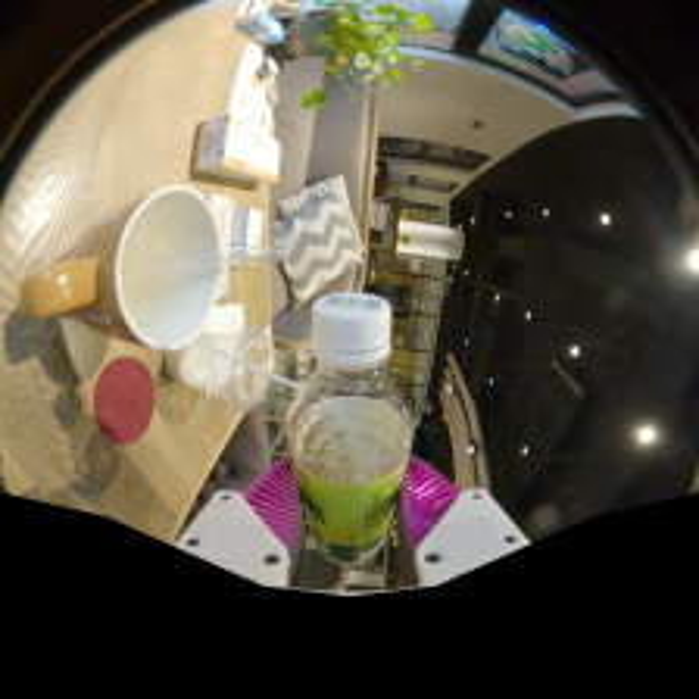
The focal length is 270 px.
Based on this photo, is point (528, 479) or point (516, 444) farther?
point (516, 444)

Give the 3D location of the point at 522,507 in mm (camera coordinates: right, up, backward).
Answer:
(1880, -1745, -2129)

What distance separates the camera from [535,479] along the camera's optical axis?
6.823 feet

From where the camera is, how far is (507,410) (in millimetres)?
3013

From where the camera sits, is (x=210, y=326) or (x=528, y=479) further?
(x=528, y=479)

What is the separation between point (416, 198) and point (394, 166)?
5.047 feet

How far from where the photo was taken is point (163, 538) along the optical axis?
21.6 centimetres

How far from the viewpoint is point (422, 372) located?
6.978m

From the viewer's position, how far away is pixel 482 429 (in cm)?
366.6

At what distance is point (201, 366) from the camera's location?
0.249 m

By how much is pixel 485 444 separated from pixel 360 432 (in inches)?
163.84

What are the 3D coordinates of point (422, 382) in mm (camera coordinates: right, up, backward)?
(1911, -915, -7084)

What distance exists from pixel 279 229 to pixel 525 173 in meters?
3.068

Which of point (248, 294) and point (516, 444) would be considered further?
point (516, 444)

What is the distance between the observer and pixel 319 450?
0.090m

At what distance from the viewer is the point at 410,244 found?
15.568 feet

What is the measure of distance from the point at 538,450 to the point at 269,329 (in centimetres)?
287.0
